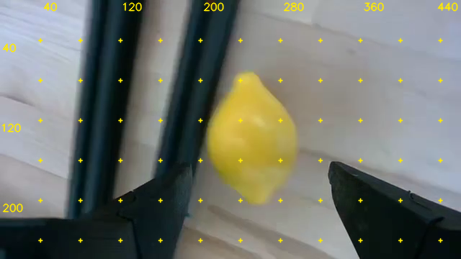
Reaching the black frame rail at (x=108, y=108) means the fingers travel 0.084m to the left, 0.021m up and 0.038m forward.
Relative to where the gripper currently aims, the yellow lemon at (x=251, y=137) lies 0.002m to the left and 0.019m up.
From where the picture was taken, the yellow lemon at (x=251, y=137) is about 0.101m away.
